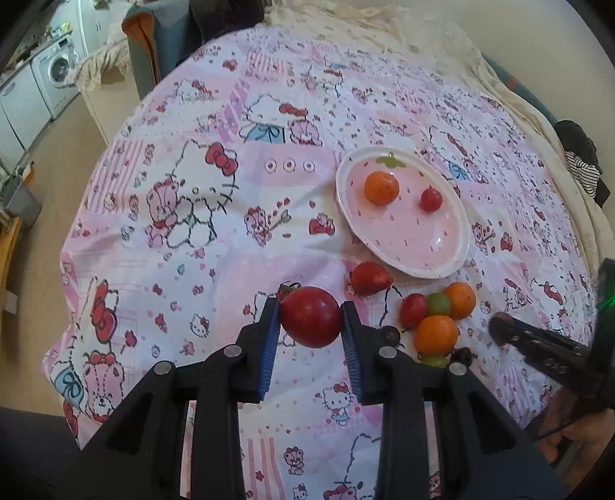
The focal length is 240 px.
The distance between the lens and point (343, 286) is 0.227 meters.
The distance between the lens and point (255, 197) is 0.249 meters.
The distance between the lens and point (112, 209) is 0.193 meters.
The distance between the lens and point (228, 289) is 0.190 meters.
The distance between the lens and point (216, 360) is 0.072 meters.
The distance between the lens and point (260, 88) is 0.327 meters.
